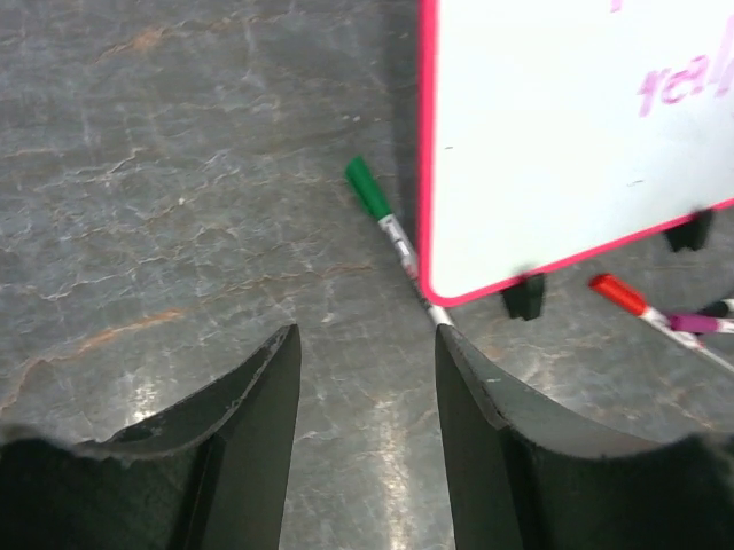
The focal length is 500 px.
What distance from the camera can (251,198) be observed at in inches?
11.62

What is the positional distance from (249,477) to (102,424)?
0.665 feet

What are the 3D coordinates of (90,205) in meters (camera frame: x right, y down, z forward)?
(-0.151, -0.038, 0.272)

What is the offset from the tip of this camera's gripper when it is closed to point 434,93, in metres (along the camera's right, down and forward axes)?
(0.028, -0.096, 0.060)

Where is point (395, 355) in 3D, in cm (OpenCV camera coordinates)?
(1.7, 4.8, 29.6)

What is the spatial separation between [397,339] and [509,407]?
21.3cm

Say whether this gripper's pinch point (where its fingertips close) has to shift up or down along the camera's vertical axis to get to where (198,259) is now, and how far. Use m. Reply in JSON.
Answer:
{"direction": "up", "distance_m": 0.028}

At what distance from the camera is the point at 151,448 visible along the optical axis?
0.07 m

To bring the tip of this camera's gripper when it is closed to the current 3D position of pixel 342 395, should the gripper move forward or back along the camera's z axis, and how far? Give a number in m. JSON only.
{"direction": "forward", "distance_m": 0.134}

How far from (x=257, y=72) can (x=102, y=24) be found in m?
0.09

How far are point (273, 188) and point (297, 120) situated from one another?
4.9 centimetres

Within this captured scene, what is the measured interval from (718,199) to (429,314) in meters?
0.23

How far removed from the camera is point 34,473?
38 millimetres

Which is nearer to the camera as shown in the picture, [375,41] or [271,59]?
[271,59]

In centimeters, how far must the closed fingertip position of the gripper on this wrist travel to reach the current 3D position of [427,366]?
15.9

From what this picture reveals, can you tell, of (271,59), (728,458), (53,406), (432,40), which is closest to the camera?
(728,458)

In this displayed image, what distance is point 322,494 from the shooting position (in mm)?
269

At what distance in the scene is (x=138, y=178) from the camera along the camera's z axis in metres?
0.28

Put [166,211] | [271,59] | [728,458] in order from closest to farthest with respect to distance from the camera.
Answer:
1. [728,458]
2. [166,211]
3. [271,59]

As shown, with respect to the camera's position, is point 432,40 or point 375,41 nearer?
point 432,40

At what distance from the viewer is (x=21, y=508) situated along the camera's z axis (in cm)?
3.7

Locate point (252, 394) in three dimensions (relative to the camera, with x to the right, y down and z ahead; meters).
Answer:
(-0.021, 0.022, 0.093)

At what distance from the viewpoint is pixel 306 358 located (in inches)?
11.12

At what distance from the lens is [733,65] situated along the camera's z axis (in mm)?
279

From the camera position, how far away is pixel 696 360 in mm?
349

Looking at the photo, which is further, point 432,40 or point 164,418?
point 432,40

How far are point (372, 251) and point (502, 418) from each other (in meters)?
0.23
